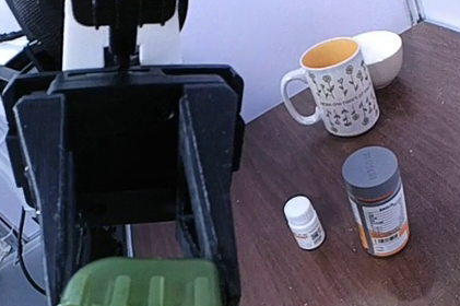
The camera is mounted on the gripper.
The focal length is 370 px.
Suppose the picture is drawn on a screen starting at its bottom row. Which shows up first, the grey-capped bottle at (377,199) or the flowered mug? The grey-capped bottle.
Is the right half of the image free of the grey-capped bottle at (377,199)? No.
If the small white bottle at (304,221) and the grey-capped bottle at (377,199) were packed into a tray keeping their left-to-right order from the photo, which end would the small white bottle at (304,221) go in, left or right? Left.
